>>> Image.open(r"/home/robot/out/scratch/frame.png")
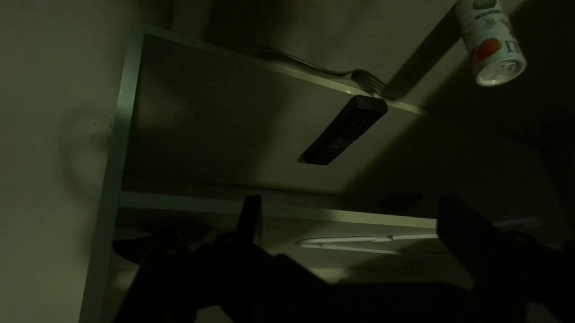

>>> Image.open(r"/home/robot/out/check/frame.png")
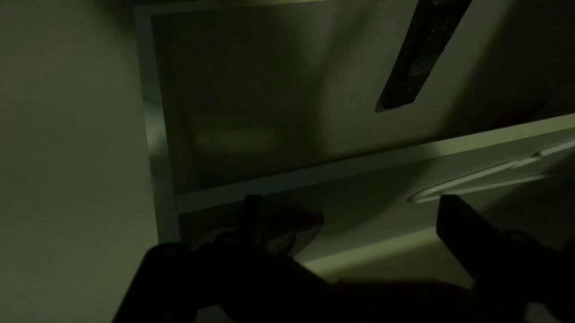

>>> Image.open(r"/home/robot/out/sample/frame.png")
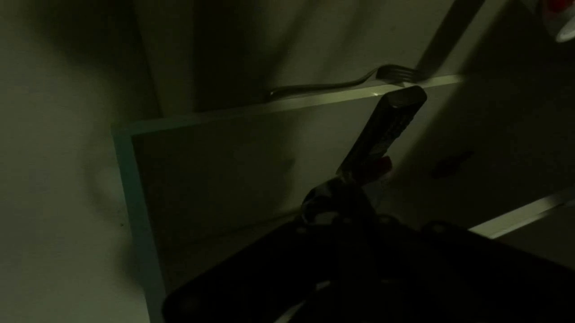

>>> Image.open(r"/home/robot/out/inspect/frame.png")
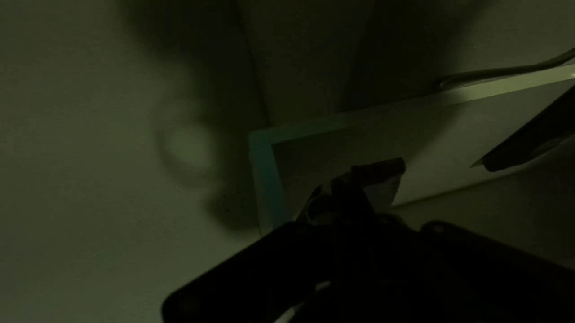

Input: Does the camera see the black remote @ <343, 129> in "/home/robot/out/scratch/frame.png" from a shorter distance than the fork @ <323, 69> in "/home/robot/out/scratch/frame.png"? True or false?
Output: false
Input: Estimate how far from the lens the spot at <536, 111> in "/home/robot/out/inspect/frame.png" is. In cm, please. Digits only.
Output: 32.9
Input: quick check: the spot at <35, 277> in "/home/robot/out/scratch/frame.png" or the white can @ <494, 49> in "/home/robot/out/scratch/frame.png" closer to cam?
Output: white can @ <494, 49> in "/home/robot/out/scratch/frame.png"
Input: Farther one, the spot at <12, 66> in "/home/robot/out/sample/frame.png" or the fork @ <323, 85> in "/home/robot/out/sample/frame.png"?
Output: fork @ <323, 85> in "/home/robot/out/sample/frame.png"
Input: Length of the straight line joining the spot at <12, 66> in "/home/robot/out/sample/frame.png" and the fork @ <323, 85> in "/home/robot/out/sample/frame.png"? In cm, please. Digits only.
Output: 24.7
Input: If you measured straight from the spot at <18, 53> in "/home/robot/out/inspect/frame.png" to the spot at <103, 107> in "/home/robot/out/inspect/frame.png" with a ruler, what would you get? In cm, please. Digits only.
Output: 4.3
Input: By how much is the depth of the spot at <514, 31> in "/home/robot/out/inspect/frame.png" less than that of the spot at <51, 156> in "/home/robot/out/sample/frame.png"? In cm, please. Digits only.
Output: 7.3
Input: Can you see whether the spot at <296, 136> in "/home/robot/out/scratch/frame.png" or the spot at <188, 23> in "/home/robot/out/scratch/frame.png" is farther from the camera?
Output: spot at <296, 136> in "/home/robot/out/scratch/frame.png"
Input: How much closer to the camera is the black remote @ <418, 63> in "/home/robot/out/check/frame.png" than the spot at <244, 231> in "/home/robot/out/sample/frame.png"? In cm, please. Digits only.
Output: 24.1
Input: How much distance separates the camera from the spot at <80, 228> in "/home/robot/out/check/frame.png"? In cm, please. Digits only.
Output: 55.5
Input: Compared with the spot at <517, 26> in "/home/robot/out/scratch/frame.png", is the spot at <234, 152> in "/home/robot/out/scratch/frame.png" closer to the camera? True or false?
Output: false
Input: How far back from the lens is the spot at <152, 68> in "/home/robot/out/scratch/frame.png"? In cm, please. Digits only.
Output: 38.6
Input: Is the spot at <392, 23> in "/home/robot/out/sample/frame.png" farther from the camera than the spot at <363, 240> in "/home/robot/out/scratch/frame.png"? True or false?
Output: false
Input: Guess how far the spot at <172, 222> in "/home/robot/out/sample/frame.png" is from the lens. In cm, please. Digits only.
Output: 48.5
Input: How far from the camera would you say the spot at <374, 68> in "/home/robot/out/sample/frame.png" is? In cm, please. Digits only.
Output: 34.9
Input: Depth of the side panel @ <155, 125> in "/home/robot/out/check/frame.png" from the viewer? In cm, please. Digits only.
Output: 23.6
